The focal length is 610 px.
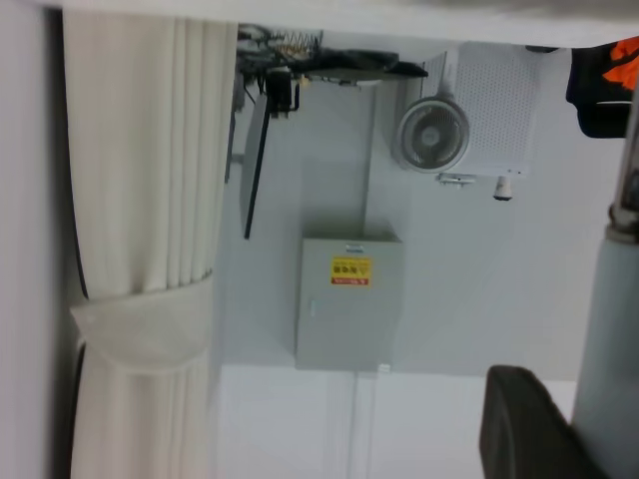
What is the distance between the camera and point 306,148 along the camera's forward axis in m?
2.868

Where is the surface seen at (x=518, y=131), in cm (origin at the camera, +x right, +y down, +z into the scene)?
(90.5, -50.3, 270.5)

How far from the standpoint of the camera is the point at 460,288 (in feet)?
9.914

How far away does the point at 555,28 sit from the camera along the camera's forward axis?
569mm

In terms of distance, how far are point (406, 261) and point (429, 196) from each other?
342 millimetres

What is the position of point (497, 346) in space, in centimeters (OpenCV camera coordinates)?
(93.1, 51.9, 309.7)

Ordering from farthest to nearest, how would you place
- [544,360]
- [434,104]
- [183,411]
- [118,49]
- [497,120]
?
[544,360], [497,120], [434,104], [183,411], [118,49]

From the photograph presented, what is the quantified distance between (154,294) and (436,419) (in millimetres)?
2770

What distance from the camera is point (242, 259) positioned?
2997 millimetres

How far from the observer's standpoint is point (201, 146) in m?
0.721

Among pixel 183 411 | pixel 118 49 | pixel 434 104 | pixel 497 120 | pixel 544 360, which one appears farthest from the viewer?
pixel 544 360

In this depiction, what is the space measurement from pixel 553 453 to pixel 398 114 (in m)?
2.821

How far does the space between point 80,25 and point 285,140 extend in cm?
225.3

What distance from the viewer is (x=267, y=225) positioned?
2954 mm

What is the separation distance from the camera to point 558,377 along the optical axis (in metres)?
3.137

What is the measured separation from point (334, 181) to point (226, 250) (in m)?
0.635

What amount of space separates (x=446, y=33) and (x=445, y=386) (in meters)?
2.756

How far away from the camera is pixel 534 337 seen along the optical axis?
3.084 m

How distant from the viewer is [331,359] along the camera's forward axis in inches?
120.79

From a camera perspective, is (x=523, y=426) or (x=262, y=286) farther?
(x=262, y=286)

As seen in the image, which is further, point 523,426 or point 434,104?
point 434,104

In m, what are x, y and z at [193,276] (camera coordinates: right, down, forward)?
(-0.150, 0.040, 0.753)

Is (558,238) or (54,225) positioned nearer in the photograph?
(54,225)
